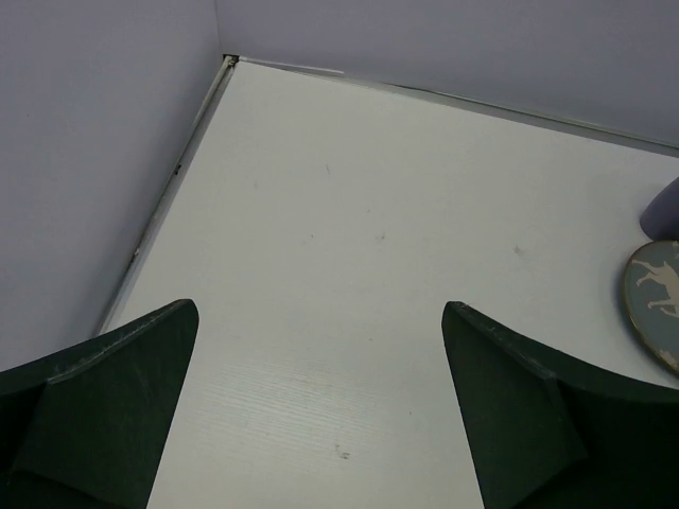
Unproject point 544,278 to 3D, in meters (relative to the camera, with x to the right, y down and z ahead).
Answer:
(0.279, 0.023, 0.548)

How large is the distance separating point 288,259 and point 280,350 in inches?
4.63

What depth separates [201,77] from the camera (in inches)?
25.41

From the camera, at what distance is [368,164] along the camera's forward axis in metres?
0.613

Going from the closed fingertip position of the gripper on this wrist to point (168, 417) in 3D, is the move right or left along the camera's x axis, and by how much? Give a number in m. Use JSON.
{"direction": "left", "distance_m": 0.045}

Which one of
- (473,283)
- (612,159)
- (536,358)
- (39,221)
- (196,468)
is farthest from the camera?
(612,159)

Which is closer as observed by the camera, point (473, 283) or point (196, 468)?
point (196, 468)

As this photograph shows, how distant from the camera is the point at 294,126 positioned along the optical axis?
638 millimetres

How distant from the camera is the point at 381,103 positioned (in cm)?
67.9

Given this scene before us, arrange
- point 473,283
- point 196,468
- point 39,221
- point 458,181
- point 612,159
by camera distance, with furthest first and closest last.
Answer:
point 612,159
point 458,181
point 473,283
point 196,468
point 39,221

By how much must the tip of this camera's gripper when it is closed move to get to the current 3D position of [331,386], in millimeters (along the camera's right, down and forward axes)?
(1, 123, 312)

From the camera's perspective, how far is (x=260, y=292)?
0.504 meters

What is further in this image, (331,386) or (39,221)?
(331,386)

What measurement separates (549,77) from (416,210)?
32.2 cm

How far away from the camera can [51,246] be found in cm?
39.4

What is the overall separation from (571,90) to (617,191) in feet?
0.585

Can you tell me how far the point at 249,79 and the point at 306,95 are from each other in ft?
0.325

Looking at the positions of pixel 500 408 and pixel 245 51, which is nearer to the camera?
pixel 500 408

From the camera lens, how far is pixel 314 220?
22.03 inches

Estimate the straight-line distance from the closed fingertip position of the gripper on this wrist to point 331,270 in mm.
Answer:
376

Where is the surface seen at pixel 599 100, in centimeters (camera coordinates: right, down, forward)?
(43.0, -26.2, 66.6)

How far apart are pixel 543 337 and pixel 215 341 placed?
0.396 meters

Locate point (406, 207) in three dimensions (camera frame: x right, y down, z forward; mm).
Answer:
(100, -76, 581)

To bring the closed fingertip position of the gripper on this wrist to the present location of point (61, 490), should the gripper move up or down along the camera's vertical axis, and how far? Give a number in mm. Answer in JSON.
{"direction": "down", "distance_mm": 26}

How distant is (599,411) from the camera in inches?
2.45

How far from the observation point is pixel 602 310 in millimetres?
538

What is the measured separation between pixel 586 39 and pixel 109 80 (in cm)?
62.9
